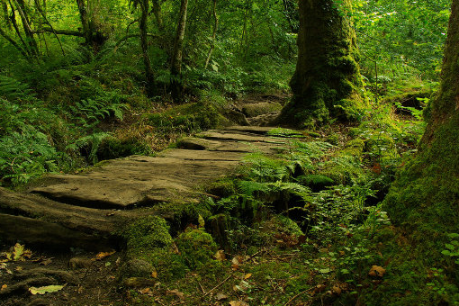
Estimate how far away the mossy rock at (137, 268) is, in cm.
235.9
